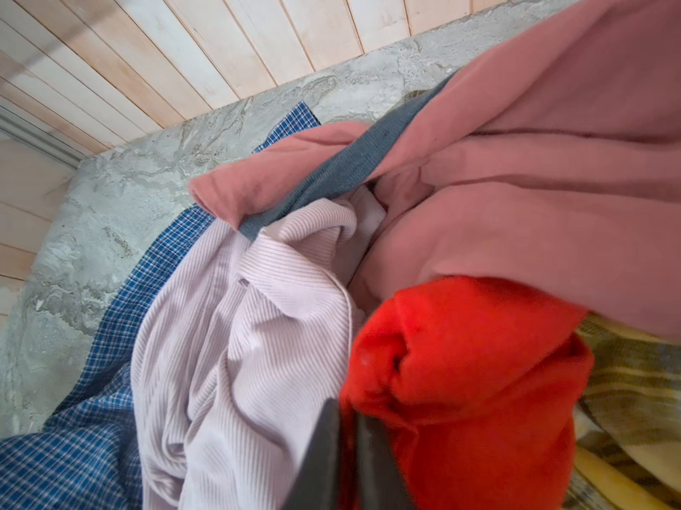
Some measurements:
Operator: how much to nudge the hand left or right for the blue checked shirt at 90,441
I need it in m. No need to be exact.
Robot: 0.19 m to the left
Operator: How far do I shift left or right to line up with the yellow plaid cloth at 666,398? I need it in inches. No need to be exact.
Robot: 5 in to the right
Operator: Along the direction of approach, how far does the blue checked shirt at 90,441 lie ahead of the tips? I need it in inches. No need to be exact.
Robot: 3 in
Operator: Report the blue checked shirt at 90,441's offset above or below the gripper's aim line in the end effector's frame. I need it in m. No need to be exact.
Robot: 0.12 m down
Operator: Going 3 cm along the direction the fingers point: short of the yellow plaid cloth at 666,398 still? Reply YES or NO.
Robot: NO
